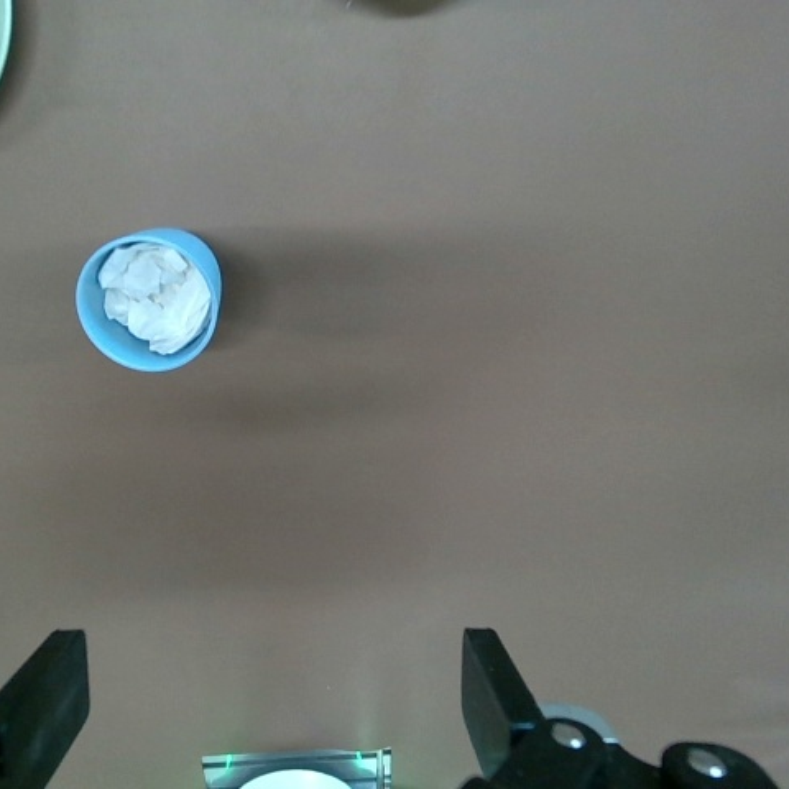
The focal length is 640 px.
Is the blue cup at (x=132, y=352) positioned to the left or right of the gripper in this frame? left
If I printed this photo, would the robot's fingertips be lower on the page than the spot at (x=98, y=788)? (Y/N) N
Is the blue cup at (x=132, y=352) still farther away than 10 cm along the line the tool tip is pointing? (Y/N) Y
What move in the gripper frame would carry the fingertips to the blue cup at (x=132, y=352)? left by 10.2 cm, then up by 7.2 cm, then forward by 22.9 cm
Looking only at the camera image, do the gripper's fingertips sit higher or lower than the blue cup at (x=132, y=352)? lower
